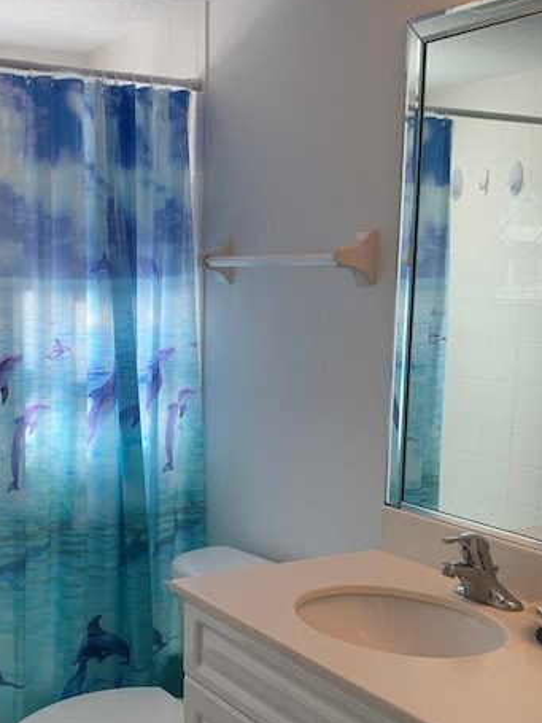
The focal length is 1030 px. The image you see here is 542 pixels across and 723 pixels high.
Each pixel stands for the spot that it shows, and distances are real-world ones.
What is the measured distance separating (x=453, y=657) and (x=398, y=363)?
708 millimetres

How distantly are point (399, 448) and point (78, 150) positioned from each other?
1239mm

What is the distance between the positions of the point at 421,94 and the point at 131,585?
1.59 meters

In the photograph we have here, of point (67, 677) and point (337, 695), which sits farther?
point (67, 677)

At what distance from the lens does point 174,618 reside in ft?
10.1

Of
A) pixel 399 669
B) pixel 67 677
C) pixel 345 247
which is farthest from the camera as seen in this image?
pixel 67 677

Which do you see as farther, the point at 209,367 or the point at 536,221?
the point at 209,367

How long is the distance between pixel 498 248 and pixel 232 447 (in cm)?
116

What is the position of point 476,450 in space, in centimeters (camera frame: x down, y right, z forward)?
(19, 42, 217)

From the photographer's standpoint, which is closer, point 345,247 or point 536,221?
point 536,221

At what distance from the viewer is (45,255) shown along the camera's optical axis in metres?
2.81

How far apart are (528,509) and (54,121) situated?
1.64 m

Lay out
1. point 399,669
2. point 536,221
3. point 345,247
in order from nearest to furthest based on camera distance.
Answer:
1. point 399,669
2. point 536,221
3. point 345,247

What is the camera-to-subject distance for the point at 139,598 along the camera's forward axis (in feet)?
9.80

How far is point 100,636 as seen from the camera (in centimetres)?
295

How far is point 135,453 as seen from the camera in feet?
9.66

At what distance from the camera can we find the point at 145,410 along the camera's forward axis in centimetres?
303

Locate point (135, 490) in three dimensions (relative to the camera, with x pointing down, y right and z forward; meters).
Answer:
(0.37, -0.39, 2.95)

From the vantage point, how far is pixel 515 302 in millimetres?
2071

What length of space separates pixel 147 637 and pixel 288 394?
89cm

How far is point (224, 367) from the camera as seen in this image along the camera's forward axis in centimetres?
304

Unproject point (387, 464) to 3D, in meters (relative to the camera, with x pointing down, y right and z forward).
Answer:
(0.24, 0.27, 2.39)

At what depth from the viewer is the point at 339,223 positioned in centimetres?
255
